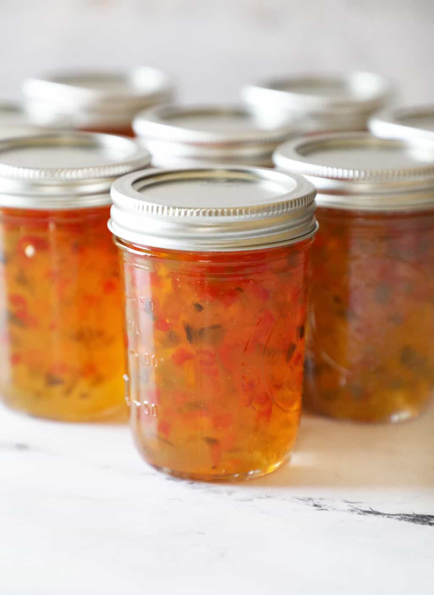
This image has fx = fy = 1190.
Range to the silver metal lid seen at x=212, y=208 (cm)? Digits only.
40.3
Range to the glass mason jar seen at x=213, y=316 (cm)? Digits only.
41.1
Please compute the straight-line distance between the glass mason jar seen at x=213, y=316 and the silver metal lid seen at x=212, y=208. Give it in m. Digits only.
0.037
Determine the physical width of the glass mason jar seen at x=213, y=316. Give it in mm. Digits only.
63
